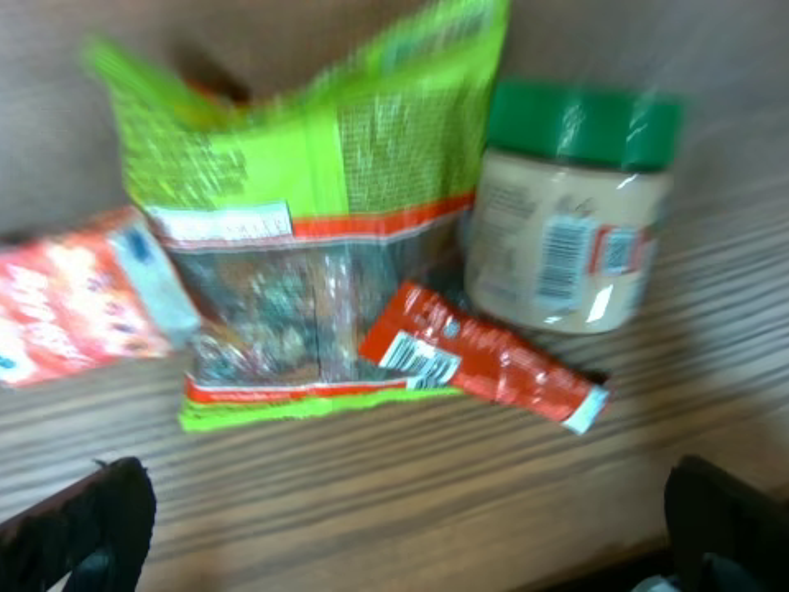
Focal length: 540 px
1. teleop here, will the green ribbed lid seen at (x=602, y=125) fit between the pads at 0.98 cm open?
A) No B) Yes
A) No
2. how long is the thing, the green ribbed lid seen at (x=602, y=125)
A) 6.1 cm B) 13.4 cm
A) 6.1 cm
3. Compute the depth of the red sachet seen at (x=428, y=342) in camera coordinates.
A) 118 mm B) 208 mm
B) 208 mm
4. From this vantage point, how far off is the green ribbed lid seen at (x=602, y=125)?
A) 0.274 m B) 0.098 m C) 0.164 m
C) 0.164 m
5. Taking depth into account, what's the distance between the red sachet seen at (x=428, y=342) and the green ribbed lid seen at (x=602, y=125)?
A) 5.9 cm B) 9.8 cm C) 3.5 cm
B) 9.8 cm
